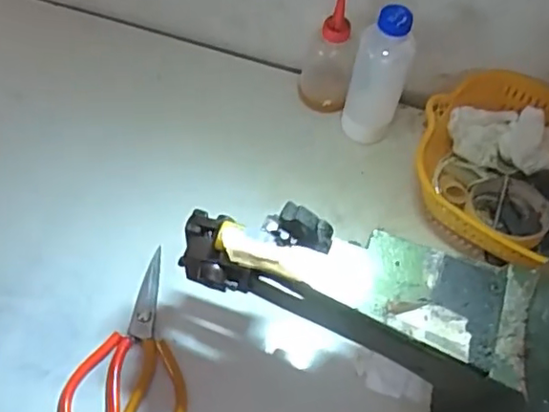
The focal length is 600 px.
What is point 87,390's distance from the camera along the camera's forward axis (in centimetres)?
55.7

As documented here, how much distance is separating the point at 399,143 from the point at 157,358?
0.368 meters

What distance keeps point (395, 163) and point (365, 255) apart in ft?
0.915

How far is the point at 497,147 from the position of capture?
685mm

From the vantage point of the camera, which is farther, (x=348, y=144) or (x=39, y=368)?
(x=348, y=144)

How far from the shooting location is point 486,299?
1.361 ft

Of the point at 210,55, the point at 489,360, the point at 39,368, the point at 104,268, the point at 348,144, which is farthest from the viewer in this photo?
the point at 210,55

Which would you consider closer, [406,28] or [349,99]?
[406,28]

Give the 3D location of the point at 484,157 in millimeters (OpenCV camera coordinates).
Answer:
(235, -54, 671)

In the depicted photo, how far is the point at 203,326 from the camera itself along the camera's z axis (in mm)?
595

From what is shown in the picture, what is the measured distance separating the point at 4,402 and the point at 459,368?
0.397 m

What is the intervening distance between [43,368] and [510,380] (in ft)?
1.346

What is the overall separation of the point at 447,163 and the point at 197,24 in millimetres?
370

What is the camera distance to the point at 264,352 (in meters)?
0.579

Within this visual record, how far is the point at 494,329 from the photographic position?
1.321ft

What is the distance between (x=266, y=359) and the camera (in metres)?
0.577

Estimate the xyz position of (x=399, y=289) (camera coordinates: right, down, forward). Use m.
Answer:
(0.086, 0.057, 0.416)

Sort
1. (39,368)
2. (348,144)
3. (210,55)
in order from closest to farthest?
(39,368), (348,144), (210,55)

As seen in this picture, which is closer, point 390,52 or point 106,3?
point 390,52

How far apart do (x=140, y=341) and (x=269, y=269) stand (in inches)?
8.31

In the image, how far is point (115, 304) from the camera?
1.992 ft

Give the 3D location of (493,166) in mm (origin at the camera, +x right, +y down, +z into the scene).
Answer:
(247, -44, 678)

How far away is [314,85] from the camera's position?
729 millimetres
